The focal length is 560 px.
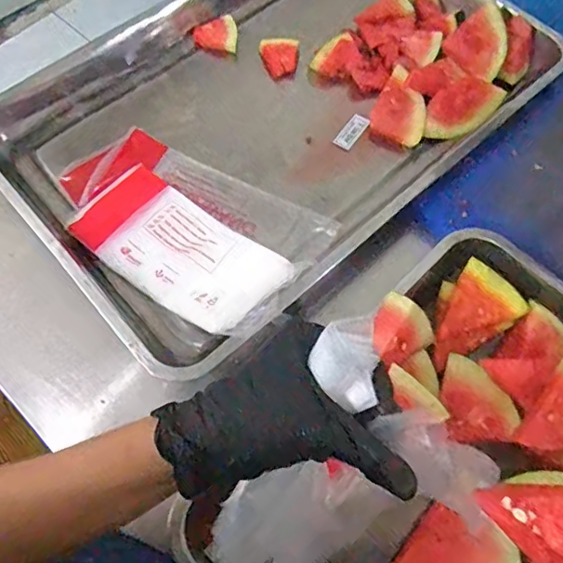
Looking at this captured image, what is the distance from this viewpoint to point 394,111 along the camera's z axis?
24.69 inches

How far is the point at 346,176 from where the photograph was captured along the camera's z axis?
2.026 ft

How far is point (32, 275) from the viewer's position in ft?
1.84

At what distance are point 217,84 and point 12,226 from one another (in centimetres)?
29.5

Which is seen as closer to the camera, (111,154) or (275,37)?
(111,154)

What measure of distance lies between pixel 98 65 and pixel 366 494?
0.54 m

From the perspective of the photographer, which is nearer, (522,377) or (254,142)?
(522,377)

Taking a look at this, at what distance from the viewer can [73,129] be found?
2.072 ft

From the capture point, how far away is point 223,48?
696 millimetres

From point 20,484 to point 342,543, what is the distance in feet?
0.83

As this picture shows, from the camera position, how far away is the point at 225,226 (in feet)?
1.90

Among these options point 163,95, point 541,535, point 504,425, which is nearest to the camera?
point 541,535

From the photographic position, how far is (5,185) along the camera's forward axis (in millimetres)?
602

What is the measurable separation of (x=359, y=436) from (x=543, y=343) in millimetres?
258

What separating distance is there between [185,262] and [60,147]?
21.7cm

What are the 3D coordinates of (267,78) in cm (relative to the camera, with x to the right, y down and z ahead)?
(-1.8, -25.3, 68.1)

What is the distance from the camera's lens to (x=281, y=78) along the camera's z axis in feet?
2.23

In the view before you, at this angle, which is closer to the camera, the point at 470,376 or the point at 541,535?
the point at 541,535

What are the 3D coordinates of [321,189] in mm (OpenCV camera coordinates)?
(44, -101, 608)

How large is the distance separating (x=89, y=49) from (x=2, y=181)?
184 millimetres

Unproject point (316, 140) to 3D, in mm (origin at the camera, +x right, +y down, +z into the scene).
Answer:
(40, -163, 639)

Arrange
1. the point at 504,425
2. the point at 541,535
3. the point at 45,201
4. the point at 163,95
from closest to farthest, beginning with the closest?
the point at 541,535 → the point at 504,425 → the point at 45,201 → the point at 163,95

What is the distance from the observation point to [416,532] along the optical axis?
457mm
